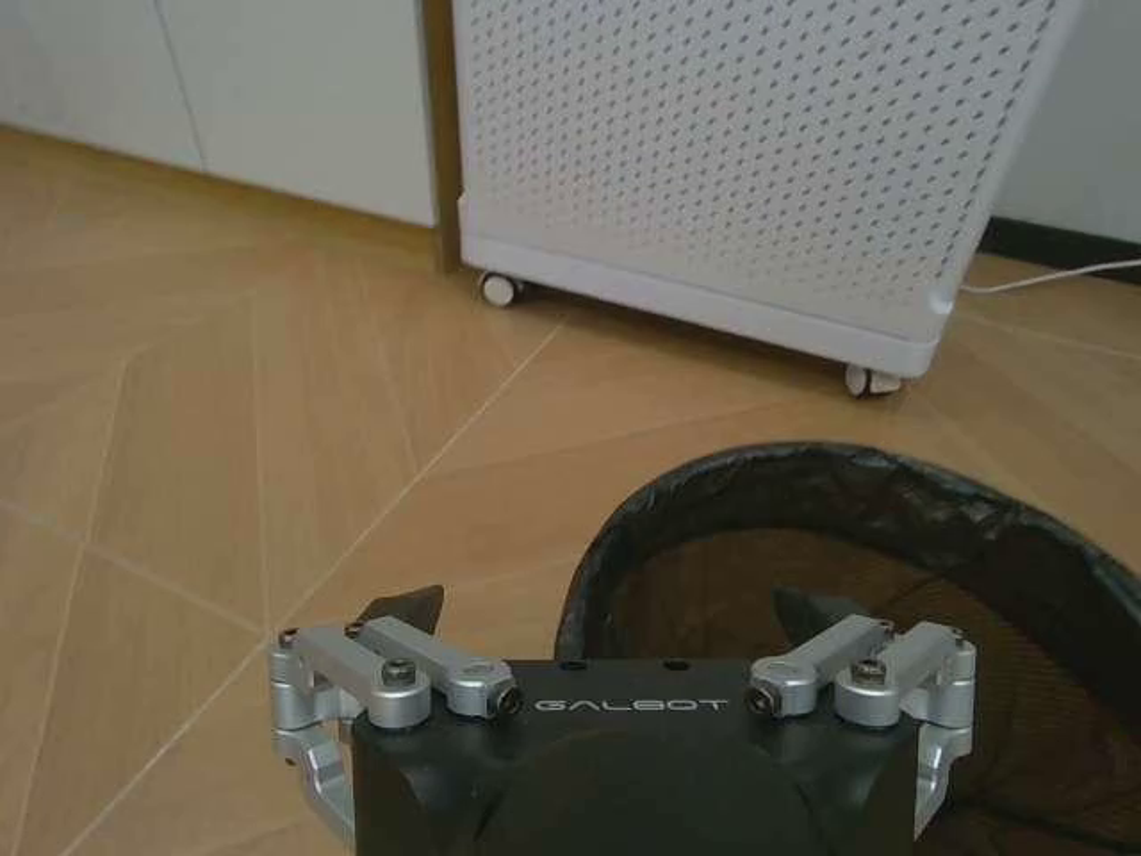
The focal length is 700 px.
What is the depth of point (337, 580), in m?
0.58
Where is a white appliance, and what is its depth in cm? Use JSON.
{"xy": [774, 170], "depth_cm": 66.9}
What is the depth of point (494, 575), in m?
0.59
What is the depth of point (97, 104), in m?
1.05
